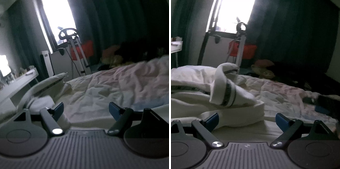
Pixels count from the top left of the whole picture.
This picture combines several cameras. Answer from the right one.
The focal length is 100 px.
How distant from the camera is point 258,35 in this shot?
1454 millimetres

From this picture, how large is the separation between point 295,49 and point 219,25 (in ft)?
4.496

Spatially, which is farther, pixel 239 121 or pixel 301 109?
pixel 301 109

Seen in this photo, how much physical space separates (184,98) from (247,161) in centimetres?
30.4

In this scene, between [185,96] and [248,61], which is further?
[248,61]

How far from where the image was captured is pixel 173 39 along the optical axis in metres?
1.123

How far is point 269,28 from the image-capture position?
1.416 meters

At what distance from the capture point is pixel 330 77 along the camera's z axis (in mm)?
1617

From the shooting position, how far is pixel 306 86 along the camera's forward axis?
128.9 centimetres

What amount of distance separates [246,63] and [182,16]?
4.847 feet

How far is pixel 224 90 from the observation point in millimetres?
248

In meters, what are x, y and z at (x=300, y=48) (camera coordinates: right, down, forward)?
(0.753, -0.605, 1.542)

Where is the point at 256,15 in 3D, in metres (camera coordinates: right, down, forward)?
(0.037, -1.072, 1.326)

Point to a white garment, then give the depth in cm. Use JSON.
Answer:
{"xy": [182, 102], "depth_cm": 23.9}

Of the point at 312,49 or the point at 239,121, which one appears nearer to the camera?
the point at 239,121

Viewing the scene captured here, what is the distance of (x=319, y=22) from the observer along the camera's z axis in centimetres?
137.6

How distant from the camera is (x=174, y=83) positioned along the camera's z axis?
0.265 m

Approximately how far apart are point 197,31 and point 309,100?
6.154ft
